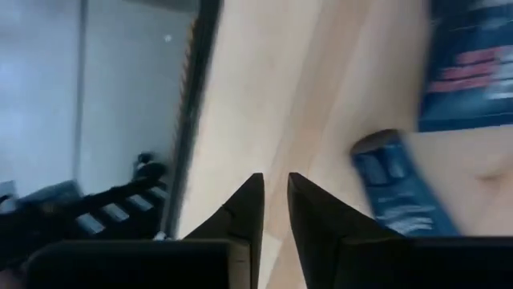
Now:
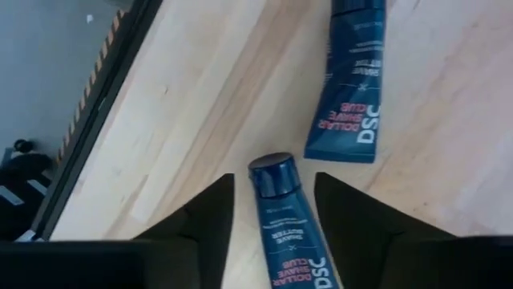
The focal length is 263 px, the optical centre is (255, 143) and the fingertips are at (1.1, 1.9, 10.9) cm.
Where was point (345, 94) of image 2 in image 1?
[463, 41]
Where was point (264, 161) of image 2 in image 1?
[366, 146]
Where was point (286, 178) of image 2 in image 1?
[398, 161]
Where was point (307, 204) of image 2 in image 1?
[429, 187]
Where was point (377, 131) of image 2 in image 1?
out of view
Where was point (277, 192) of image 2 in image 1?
[389, 176]
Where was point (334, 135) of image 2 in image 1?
[456, 97]
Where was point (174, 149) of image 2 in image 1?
[264, 147]
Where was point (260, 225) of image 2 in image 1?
[374, 216]
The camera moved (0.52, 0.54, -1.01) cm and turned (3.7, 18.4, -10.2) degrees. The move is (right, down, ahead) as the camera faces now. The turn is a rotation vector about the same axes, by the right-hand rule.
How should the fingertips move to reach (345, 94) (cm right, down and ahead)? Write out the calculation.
Same point in image 1: (463, 41)
Lens distortion: small, but the point shifts too little to triangulate reliably
Estimated depth ≈ 14.2 cm
Right of the camera = (x - centre x) * depth / focal length = (345 - 255) * 14.2 / 263 = 4.9 cm
Down from the camera = (y - centre y) * depth / focal length = (94 - 143) * 14.2 / 263 = -2.6 cm
From the fingertips = (right, down, depth) - fingertips = (4.9, -2.6, 14.2) - (1.1, 1.9, 10.9) = (3.8, -4.5, 3.3) cm
Would the fingertips close on that exact spot? no
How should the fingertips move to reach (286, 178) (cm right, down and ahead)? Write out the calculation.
Same point in image 1: (398, 161)
Lens distortion: small
With the camera's turn undone = (398, 161) rotated by (-3.7, -18.4, 10.2) degrees = (297, 191)
Disparity in y = 191 - 178 = 13 px
Pixels from centre = 191 - 143 = 48 px
Depth = (focal length * move down - pixels from centre * move ahead) / disparity = (263 * 0.54 - 48 * (-1.01)) / 13 = (142.02 - (-48.48)) / 13 = 190.5 / 13 = 14.7 cm
Right of the camera = (x - centre x) * depth / focal length = (286 - 255) * 14.7 / 263 = 1.7 cm
Down from the camera = (y - centre y) * depth / focal length = (178 - 143) * 14.7 / 263 = 2.0 cm
From the fingertips = (right, down, depth) - fingertips = (1.7, 2.0, 14.7) - (1.1, 1.9, 10.9) = (0.6, 0.1, 3.8) cm
Would the fingertips close on that exact spot? no
